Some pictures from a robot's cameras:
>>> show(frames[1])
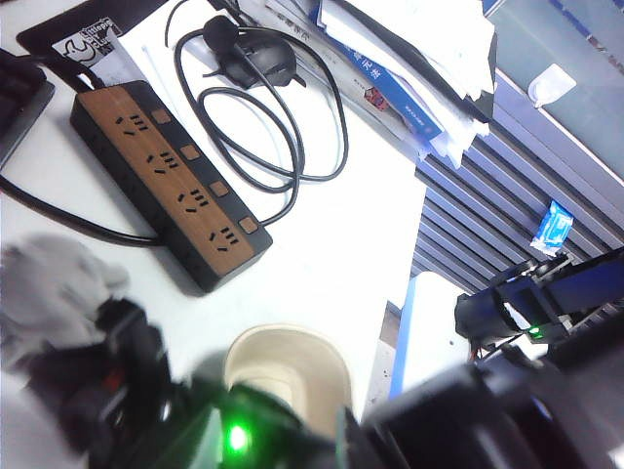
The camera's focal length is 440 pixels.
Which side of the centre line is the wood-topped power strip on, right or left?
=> left
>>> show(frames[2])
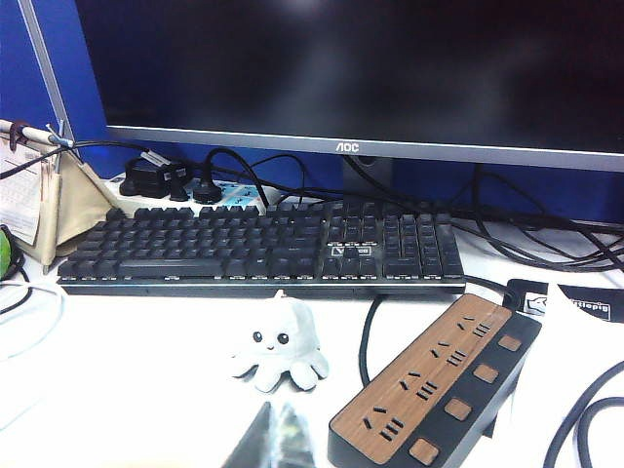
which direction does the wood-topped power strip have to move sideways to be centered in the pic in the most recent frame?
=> left
